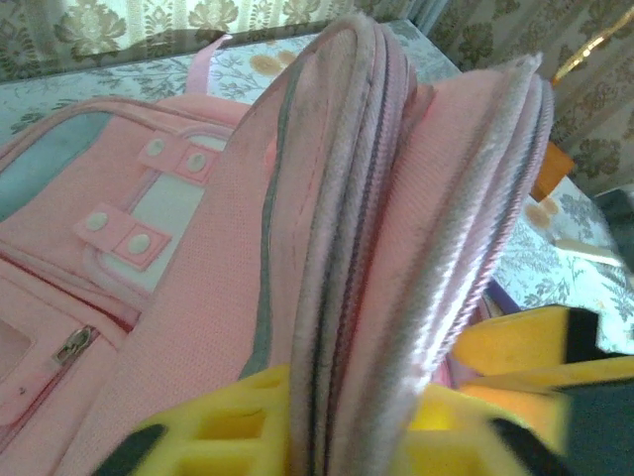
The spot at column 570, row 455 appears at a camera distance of 10.8 cm.
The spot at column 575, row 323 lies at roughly 20.2 cm from the camera.
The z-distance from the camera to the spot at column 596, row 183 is 62.4 cm.
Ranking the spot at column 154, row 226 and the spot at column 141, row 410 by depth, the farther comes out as the spot at column 154, row 226.
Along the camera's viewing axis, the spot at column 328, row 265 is 6.8 cm out.
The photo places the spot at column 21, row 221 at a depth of 24.5 cm.
